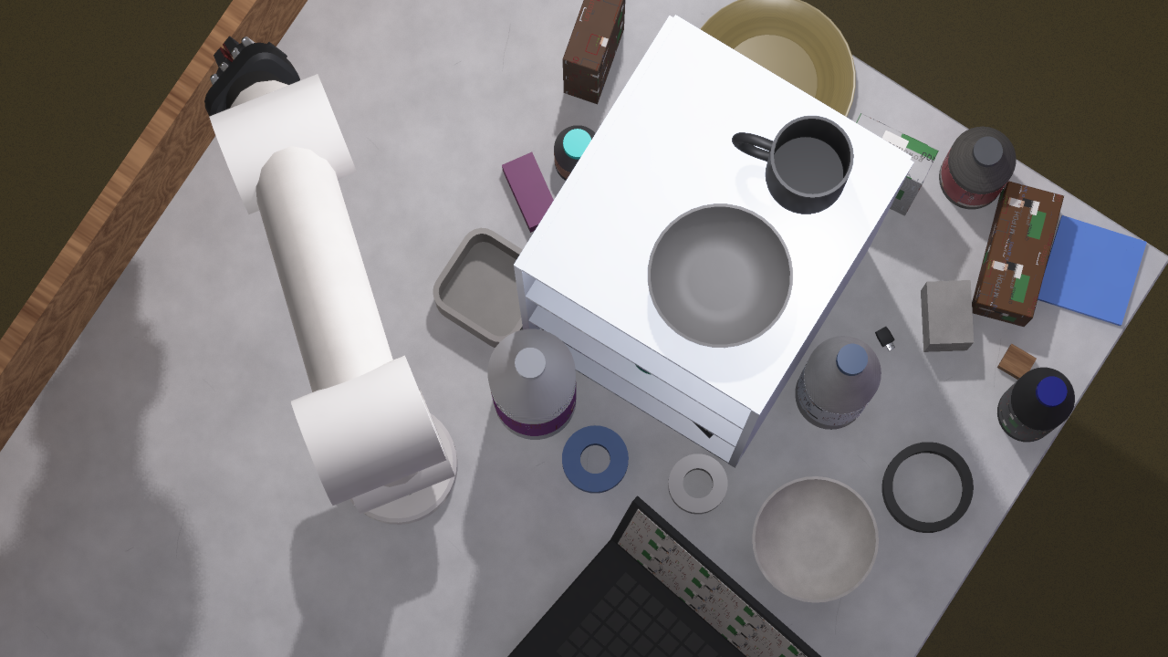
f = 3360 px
<question>How far into the scene is the bottle at (977, 168), counting from the camera?
A. 2.11 m
B. 3.48 m</question>
<answer>B</answer>
<question>How far apart are the plug at (885, 338) and the bottle at (977, 168) in real space, point to point?
A. 0.22 m
B. 0.11 m
C. 0.47 m</question>
<answer>A</answer>
<question>Guess how far the tile at (1091, 270) is from the lens.
A. 3.60 m
B. 2.05 m
C. 1.17 m
D. 6.31 m</question>
<answer>A</answer>
<question>Compared with point (468, 274), is point (771, 307) closer to the camera?
A. Yes
B. No</question>
<answer>A</answer>
<question>Tell me if the plug at (885, 338) is beyond 2.8 m from the camera.
A. No
B. Yes</question>
<answer>B</answer>
